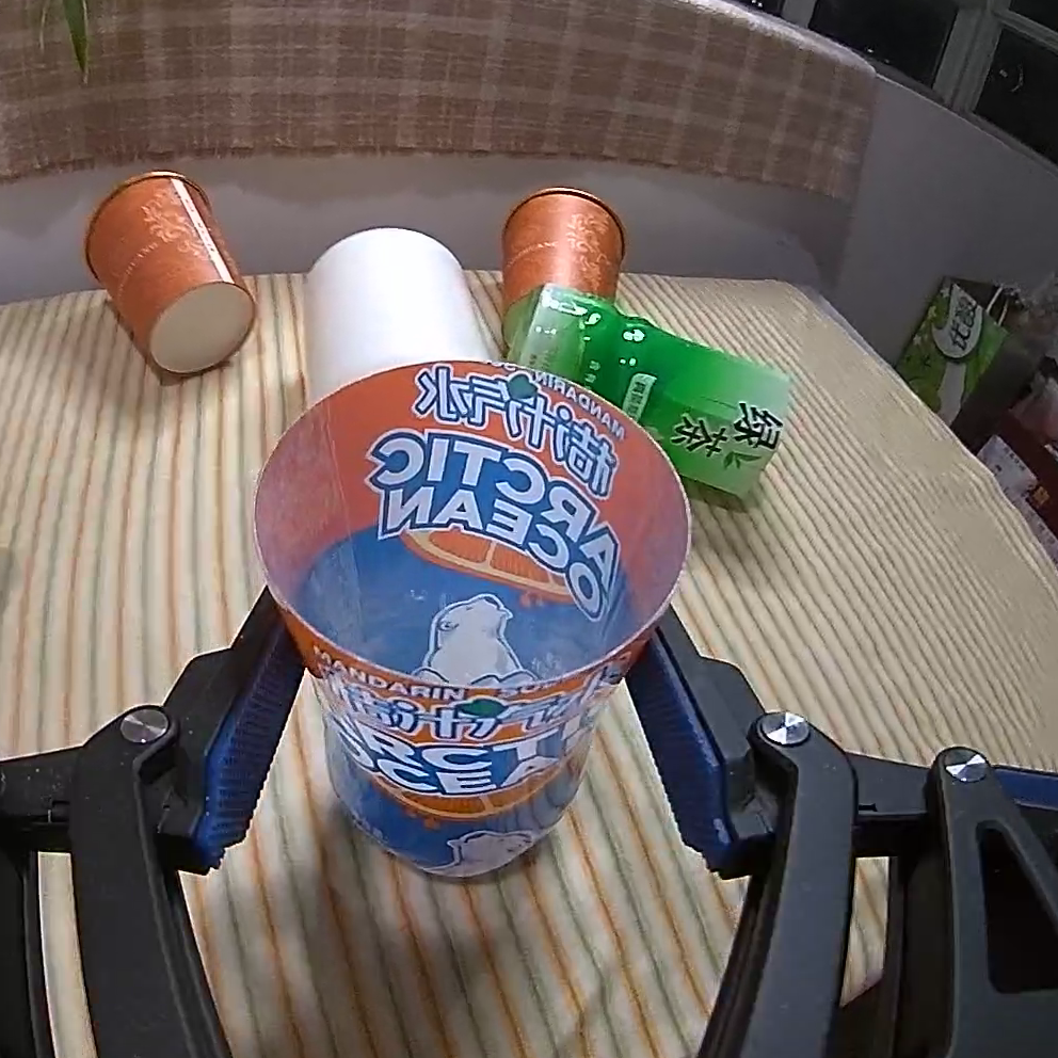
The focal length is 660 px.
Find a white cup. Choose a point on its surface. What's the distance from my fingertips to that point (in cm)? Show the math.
Where the fingertips would meet: pixel (459, 604), depth: about 13.1 cm
White cup: pixel (389, 319), depth: about 22.4 cm
Ahead = object depth - fingertip depth = 22.4 - 13.1 = 9.3 cm
Right of the fingertips: about -2.4 cm
Down from the fingertips: about -7.4 cm
Total distance = sqrt(ahead^2 + right^2 + down^2) = sqrt(9.3^2 + (-2.4)^2 + (-7.4)^2) = 12.1 cm
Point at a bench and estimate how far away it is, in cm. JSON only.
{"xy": [117, 506], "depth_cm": 22.4}
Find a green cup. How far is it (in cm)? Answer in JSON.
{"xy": [656, 399], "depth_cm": 25.1}
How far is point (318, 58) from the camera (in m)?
0.310
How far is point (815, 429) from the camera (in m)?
0.338
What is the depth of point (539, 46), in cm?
34.0
